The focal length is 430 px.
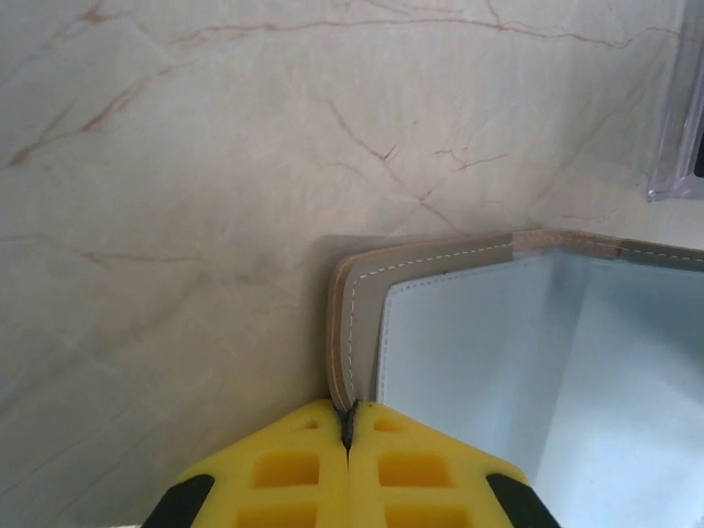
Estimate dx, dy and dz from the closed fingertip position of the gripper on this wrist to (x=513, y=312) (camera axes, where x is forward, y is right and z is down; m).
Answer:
(0.028, 0.046, -0.022)

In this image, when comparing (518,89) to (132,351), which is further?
(518,89)

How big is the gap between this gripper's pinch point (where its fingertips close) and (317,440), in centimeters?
2.2

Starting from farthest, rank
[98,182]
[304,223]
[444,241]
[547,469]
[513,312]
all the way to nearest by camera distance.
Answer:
[547,469]
[513,312]
[444,241]
[304,223]
[98,182]

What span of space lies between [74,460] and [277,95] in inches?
2.48

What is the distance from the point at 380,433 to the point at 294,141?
2.03 inches

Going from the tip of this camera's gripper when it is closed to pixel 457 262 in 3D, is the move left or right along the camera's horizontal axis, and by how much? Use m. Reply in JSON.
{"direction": "right", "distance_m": 0.025}

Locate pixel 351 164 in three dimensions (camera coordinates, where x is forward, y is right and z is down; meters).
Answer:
(0.078, 0.001, -0.018)

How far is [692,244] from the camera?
0.743ft

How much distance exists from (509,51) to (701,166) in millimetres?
125

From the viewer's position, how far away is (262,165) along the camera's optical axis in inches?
2.67

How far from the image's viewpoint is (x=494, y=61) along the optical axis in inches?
3.63

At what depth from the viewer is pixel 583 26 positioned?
0.108 m

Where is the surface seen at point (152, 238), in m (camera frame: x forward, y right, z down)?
(0.061, -0.027, -0.004)

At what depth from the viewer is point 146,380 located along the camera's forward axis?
0.067 meters

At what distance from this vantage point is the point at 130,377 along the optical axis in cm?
6.5

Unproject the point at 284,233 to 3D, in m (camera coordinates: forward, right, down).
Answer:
(0.074, -0.010, -0.005)

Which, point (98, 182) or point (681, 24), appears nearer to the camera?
point (98, 182)

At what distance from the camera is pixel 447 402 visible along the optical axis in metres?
0.111

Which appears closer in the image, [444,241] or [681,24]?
[444,241]

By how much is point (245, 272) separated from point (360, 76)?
0.038 meters

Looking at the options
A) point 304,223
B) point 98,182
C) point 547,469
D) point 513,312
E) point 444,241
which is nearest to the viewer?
point 98,182

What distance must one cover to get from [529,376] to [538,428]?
26mm

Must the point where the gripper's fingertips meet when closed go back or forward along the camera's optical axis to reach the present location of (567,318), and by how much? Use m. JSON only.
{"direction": "forward", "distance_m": 0.047}

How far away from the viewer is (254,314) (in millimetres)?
75

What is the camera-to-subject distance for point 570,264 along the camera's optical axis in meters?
0.134
